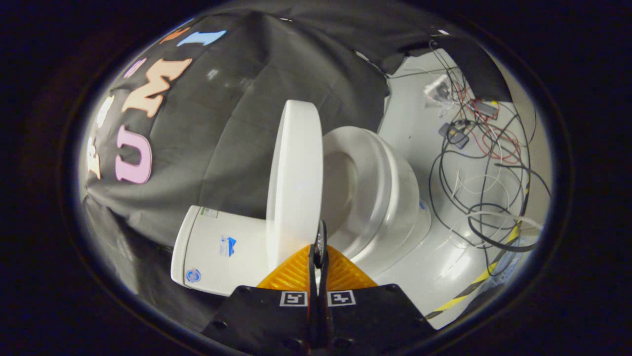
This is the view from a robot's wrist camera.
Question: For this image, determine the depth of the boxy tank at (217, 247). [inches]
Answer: 14.7 inches

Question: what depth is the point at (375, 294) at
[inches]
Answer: 2.4 inches

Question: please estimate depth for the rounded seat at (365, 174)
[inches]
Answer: 9.3 inches

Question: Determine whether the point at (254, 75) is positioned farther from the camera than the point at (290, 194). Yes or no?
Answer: Yes

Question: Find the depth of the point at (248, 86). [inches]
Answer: 20.9 inches

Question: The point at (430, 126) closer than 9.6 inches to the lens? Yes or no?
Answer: No

